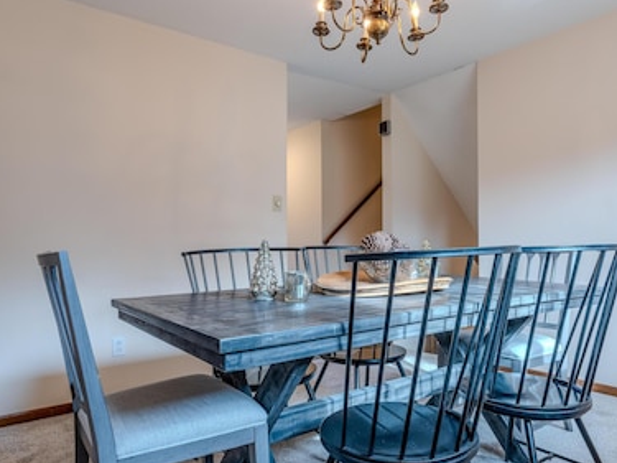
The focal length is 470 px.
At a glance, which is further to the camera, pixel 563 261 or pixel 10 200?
pixel 563 261

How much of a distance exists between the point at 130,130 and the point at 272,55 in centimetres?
121

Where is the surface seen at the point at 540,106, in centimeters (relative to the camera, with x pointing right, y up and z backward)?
(160, 86, -321)

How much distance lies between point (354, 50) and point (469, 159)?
1494 millimetres

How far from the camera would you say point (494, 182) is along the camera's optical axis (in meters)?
3.50

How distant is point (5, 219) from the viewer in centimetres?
251

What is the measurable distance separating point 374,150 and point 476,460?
4.37 m

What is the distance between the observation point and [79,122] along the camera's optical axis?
2.74m

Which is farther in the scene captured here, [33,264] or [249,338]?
[33,264]

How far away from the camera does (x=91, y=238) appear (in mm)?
2751

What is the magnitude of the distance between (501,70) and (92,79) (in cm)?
276

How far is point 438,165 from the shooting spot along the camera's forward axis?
461cm

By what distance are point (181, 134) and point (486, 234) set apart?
91.3 inches

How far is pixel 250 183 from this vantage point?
3416 millimetres

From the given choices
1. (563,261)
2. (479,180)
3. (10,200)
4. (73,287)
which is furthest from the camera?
(479,180)

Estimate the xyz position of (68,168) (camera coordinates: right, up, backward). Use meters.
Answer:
(-1.34, 0.35, -2.69)

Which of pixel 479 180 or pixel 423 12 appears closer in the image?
pixel 423 12

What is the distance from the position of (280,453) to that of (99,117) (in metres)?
2.11

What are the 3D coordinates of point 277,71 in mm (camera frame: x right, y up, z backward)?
(-229, 1195, -3579)

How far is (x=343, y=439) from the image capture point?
118 centimetres

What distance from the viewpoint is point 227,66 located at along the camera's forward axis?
334 centimetres

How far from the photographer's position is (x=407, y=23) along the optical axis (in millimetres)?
2988

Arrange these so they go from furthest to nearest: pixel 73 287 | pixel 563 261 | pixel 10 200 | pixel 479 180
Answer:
pixel 479 180
pixel 563 261
pixel 10 200
pixel 73 287
